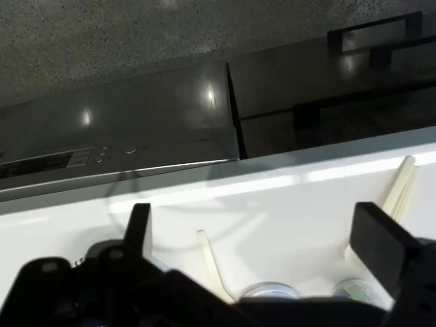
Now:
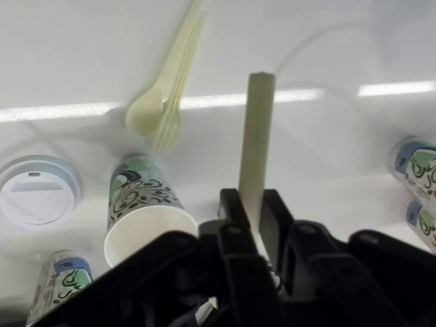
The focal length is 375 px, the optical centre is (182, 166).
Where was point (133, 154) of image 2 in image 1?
[352, 276]
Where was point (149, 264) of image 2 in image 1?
on the gripper
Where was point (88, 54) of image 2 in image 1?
[314, 207]
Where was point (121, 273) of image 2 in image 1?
on the gripper
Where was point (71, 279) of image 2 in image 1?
out of view
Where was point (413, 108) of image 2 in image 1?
out of view
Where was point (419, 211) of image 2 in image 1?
out of view
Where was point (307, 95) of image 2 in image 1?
out of view
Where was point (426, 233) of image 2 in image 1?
out of view
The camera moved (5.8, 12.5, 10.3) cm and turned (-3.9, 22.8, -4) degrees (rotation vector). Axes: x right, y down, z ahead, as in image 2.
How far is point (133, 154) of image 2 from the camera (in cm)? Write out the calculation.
In image 1: (352, 276)
Lens distortion: small
Without the rotation = (352, 276) rotated by (3.9, -22.8, 4) degrees = (185, 246)
Parallax in y = 246 - 154 = 92 px
Pixels from centre = 246 - 166 = 80 px
Depth = (focal length * move down - pixels from centre * move ahead) / parallax = (375 * 12.5 - 80 * 10.3) / 92 = (4687.5 - 824) / 92 = 3863.5 / 92 = 42.0 cm
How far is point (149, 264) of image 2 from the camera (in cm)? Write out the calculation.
In image 1: it moves with the camera, so can't triangulate
Depth: about 10.7 cm
